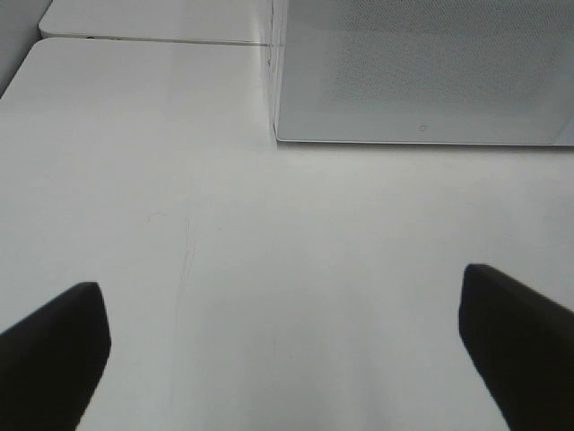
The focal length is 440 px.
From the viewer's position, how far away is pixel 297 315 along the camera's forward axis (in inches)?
15.52

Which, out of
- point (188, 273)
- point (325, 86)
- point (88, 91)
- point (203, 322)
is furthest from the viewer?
point (88, 91)

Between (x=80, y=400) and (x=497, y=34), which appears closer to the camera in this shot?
(x=80, y=400)

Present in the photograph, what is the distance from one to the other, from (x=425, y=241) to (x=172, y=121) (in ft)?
1.101

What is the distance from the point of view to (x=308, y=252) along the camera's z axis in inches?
17.37

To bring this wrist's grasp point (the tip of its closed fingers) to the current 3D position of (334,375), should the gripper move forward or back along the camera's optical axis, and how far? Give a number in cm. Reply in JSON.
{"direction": "forward", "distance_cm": 24.1}

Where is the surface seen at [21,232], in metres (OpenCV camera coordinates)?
(-0.254, 0.035, 0.431)

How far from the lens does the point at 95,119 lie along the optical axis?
552 millimetres

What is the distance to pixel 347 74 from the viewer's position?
18.04 inches

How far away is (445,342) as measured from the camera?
389 millimetres

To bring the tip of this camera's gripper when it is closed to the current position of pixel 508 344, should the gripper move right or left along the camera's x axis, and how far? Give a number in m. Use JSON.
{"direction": "right", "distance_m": 0.050}

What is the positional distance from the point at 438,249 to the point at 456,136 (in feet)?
0.521

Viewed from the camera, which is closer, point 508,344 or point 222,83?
point 508,344

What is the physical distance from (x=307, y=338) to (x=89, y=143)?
0.340m

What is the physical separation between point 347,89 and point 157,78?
11.43 inches

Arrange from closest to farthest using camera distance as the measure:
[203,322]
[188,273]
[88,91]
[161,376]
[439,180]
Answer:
[161,376], [203,322], [188,273], [439,180], [88,91]

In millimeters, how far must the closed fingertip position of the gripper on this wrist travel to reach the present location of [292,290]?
296

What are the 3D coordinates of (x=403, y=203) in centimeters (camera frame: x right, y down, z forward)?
(13.2, 0.8, 49.5)

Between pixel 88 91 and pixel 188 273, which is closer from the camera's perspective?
pixel 188 273

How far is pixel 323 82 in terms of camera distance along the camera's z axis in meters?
0.466

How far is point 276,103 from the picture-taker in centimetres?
50.0

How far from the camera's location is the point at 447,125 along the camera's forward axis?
0.524 m

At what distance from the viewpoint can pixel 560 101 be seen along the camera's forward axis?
50.5cm

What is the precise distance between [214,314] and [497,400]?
308 millimetres

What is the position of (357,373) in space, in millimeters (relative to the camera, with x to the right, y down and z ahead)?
(59, 145, 364)

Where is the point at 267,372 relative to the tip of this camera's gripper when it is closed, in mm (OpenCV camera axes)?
(-14, 111, 239)

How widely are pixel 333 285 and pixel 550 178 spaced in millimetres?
321
